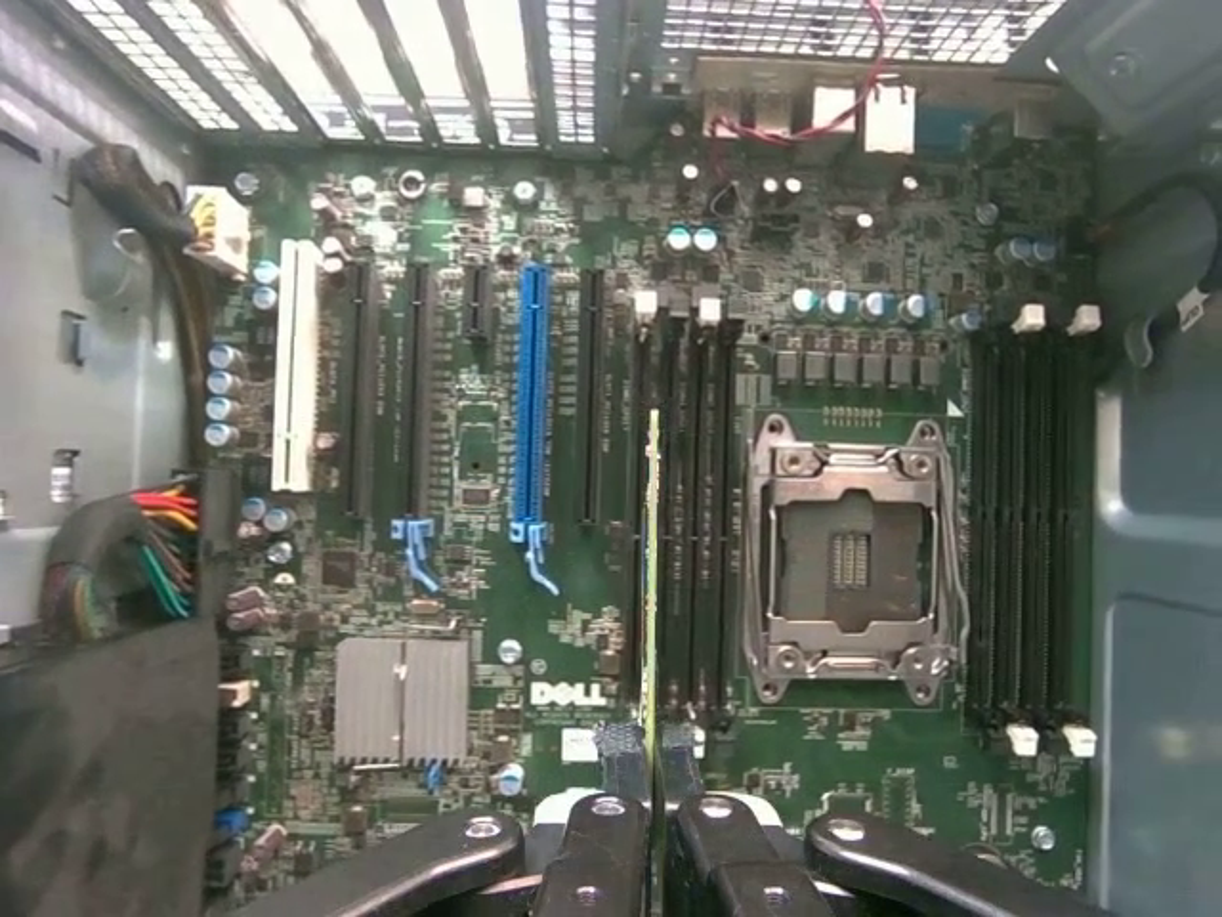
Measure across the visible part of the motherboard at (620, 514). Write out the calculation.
Physical span ≈ 29.9 cm
Opposite edges: (246, 518), (1080, 511)
Apparent span = √((1080 - 246)² + (518 - 511)²) = 834 px
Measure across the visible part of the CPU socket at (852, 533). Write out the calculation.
Physical span ≈ 8.4 cm
Opposite edges: (851, 678), (854, 443)
Apparent span = √((854 - 851)² + (678 - 443)²) = 235 px
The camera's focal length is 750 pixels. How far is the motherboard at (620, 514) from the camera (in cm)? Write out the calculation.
Depth = focal length · physical span / apparent span = 750 · 29.9 / 834 = 26.9 cm
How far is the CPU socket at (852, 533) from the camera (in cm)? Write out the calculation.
Depth = focal length · physical span / apparent span = 750 · 8.4 / 235 = 26.8 cm
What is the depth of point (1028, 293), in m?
0.277
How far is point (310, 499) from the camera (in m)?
0.268
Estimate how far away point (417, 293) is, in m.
0.261
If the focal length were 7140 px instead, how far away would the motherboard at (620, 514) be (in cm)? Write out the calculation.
Depth = focal length · physical span / apparent span = 7140 · 29.9 / 834 = 256.0 cm
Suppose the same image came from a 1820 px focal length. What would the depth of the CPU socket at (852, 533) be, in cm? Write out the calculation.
Depth = focal length · physical span / apparent span = 1820 · 8.4 / 235 = 65.1 cm
